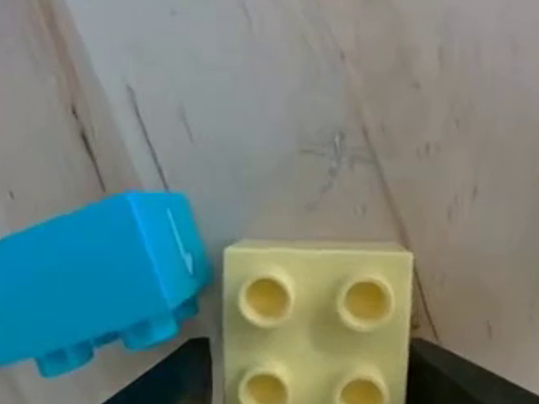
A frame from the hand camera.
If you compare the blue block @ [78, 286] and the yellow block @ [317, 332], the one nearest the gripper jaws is the yellow block.
